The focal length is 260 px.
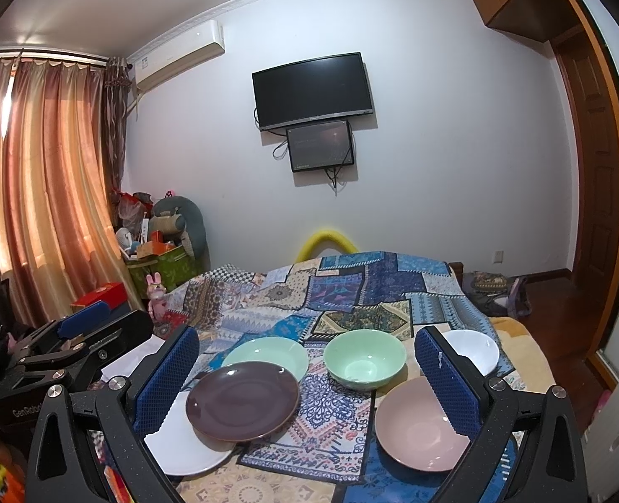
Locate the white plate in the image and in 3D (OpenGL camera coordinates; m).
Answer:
(183,444), at (-0.194, -0.297, -0.280)

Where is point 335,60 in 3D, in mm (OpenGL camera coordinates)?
(166, 1194, -1289)

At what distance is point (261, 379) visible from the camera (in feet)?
1.367

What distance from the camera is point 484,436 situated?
0.044 meters

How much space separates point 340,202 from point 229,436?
1505mm

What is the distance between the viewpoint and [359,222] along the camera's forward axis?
165.4 cm

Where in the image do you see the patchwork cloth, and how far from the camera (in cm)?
[321, 423], 31.2 cm

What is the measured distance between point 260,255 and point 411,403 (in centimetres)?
164.5

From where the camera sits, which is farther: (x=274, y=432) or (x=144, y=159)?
(x=144, y=159)

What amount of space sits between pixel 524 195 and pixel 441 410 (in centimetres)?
184.2

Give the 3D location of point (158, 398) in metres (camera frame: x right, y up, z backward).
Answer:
(-0.055, -0.054, -0.072)

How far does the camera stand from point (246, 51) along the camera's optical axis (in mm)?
1422

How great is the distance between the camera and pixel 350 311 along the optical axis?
69.6cm

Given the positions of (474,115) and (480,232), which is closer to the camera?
(474,115)

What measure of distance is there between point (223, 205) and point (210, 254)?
0.406 metres

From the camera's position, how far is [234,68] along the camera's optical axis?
147.7 centimetres

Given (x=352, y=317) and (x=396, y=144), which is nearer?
(x=352, y=317)

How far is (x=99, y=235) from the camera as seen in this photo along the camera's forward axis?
4.481 ft

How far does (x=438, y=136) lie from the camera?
1387mm

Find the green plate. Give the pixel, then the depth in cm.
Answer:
(271,352), 53.0 cm
